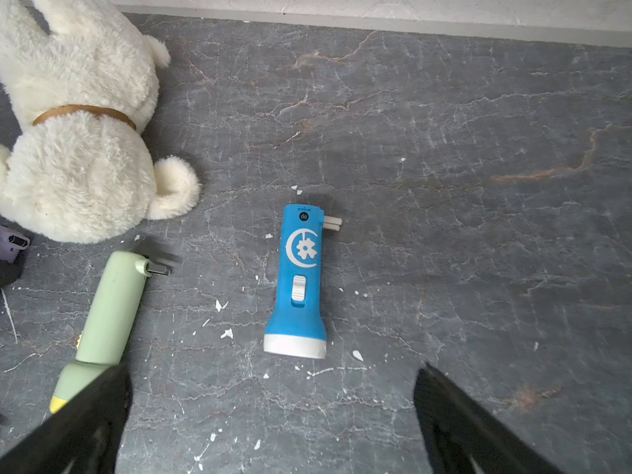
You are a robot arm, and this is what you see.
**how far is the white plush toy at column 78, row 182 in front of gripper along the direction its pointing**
~153 millimetres

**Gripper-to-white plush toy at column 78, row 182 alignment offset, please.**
156 millimetres left and 3 millimetres up

